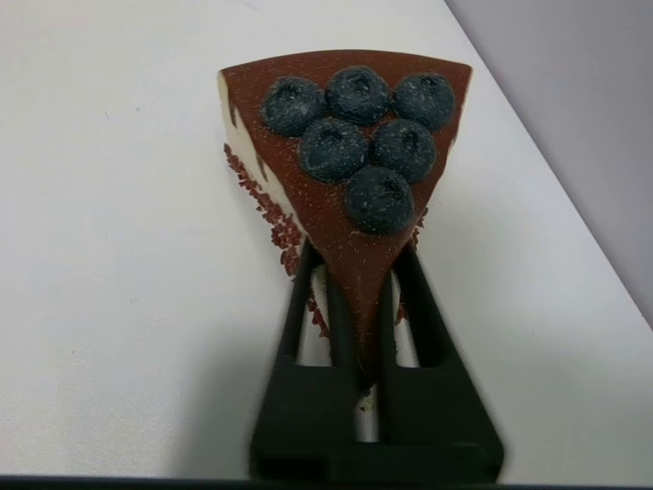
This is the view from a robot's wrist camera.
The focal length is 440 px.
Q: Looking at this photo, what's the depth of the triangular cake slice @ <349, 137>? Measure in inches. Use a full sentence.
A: The camera sees the triangular cake slice @ <349, 137> at a depth of 4.2 in.
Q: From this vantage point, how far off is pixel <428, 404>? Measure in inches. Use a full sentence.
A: Looking through the camera, pixel <428, 404> is about 2.8 in away.
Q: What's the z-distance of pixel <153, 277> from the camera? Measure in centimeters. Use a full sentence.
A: Relative to the camera, pixel <153, 277> sits at a depth of 14.4 cm.
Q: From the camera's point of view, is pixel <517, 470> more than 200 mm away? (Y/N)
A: N
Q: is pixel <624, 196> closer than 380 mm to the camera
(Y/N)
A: Y
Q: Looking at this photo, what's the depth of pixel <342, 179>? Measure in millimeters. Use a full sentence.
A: Seen from the camera, pixel <342, 179> lies at a depth of 107 mm.
